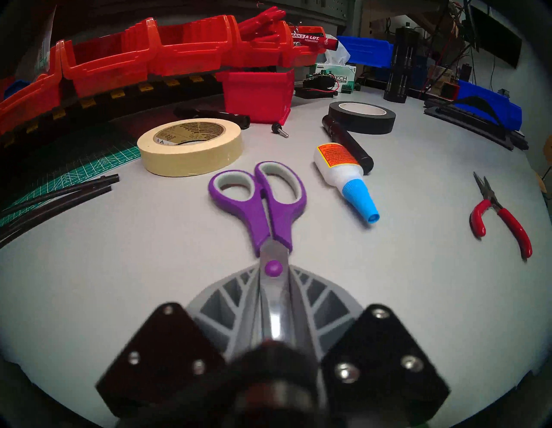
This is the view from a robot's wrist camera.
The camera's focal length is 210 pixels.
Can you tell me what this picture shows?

It shows a robot gripper or hand-held gripper at a pale worktable with scissors, tape and other workshop items on it.

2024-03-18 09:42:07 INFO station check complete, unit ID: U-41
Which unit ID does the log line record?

The log line records unit ID U-41.

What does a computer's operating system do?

It manages the computer's hardware and lets other programs run on it.

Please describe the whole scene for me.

A gripper reaches in from the bottom of the view over a light-coloured table, with purple-handled scissors right in front of it. Rolls of tape, a white bottle with a blue cap and red-handled pliers are spread around. Red bins line the back left, and blue containers and dark equipment sit towards the back right.

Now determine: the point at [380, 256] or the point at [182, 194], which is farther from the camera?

Farther: the point at [182, 194]

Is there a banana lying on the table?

No, there is no banana on the table.

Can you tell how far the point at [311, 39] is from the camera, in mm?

The depth is 330 mm.

